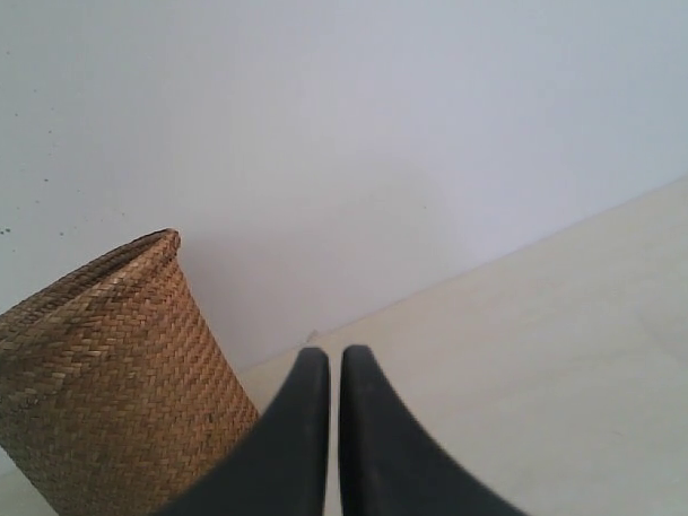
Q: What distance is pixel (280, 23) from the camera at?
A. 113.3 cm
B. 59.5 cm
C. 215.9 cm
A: B
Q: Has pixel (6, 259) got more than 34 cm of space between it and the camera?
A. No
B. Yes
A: B
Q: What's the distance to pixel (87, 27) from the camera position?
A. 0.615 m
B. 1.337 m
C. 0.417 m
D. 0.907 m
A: A
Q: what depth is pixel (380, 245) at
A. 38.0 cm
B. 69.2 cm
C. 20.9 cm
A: B
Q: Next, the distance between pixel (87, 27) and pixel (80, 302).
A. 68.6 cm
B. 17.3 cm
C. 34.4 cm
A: C
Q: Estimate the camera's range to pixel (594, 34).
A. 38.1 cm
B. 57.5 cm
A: B
